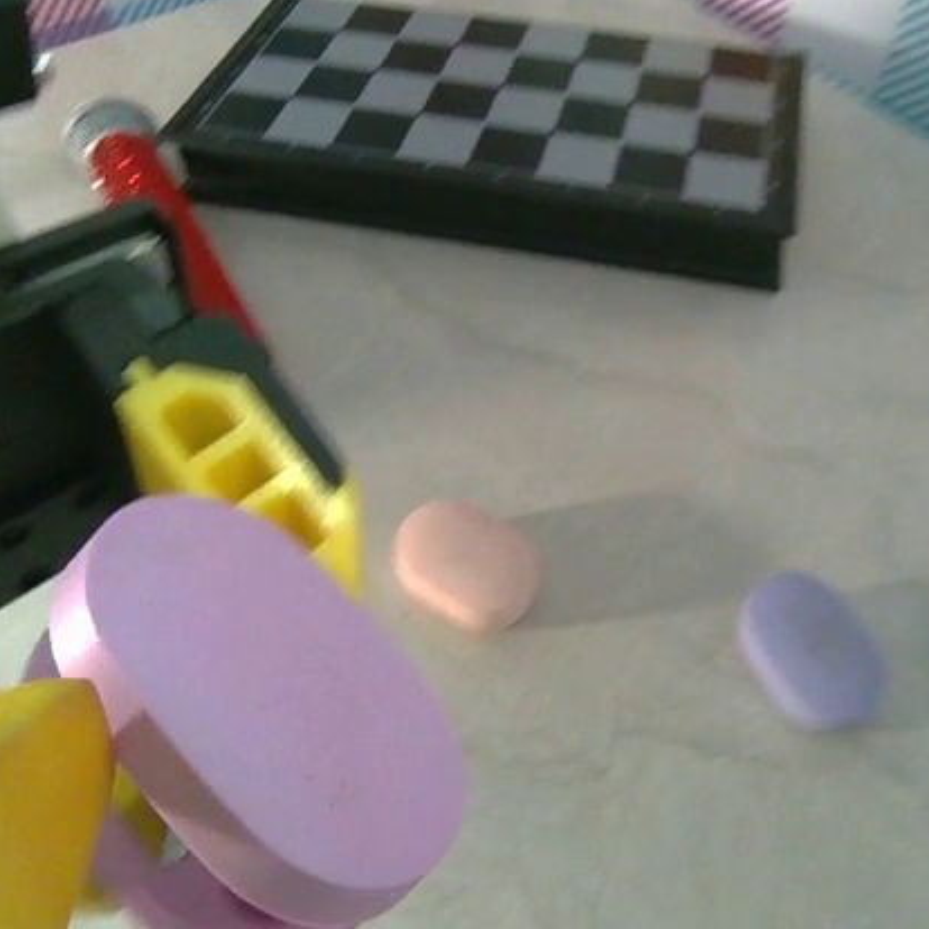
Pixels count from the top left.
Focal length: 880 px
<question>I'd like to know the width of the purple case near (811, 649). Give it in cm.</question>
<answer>4.4 cm</answer>
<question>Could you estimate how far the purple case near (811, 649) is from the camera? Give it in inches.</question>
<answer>12.7 in</answer>
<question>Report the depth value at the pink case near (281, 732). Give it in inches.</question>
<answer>3.9 in</answer>
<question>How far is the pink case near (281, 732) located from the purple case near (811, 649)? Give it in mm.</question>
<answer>264 mm</answer>
